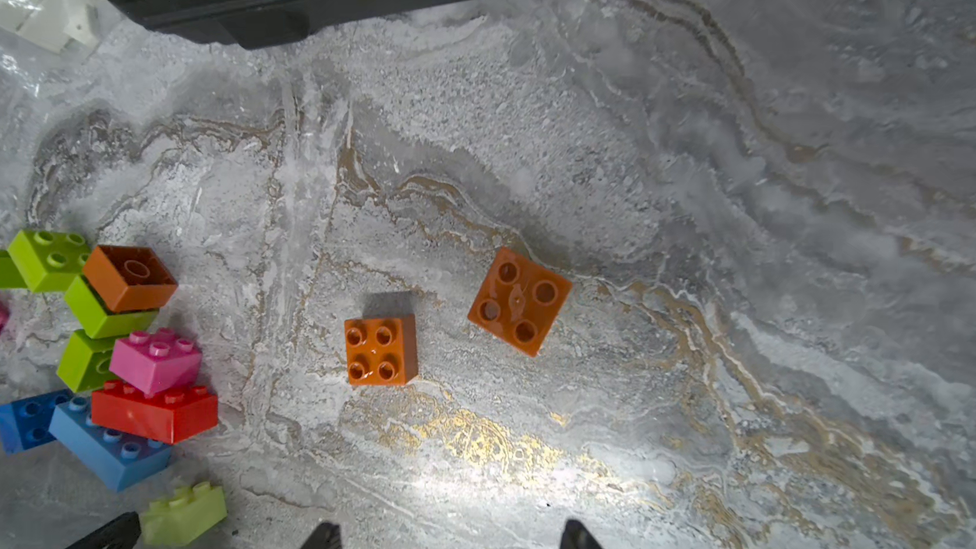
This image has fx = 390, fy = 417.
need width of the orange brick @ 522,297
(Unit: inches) I'd say 1.2 in.
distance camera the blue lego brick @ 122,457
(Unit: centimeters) Somewhere near 23.5 cm.
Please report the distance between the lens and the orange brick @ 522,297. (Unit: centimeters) Close to 15.5 cm.
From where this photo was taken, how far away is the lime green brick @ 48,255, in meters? Somewhere near 0.238 m.
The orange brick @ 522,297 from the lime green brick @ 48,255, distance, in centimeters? ~28.7 cm
